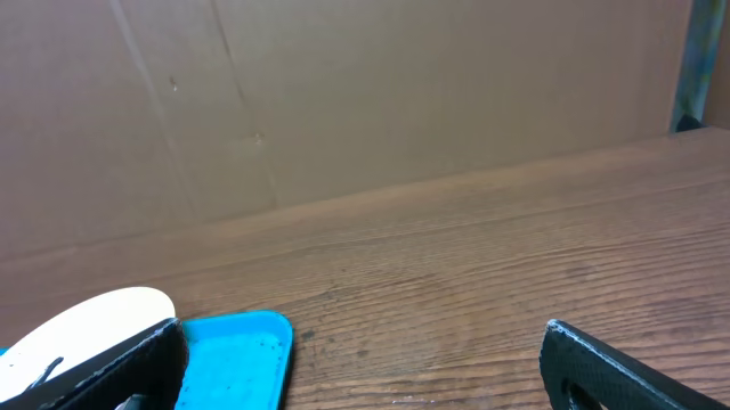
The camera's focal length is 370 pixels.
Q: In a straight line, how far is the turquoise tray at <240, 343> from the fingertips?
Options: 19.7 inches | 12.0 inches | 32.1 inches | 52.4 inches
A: 12.0 inches
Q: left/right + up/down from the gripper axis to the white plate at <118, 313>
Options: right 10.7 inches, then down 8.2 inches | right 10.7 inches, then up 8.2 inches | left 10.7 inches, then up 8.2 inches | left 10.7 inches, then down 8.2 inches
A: left 10.7 inches, then down 8.2 inches
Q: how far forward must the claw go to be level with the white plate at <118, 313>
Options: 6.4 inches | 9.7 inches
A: 9.7 inches
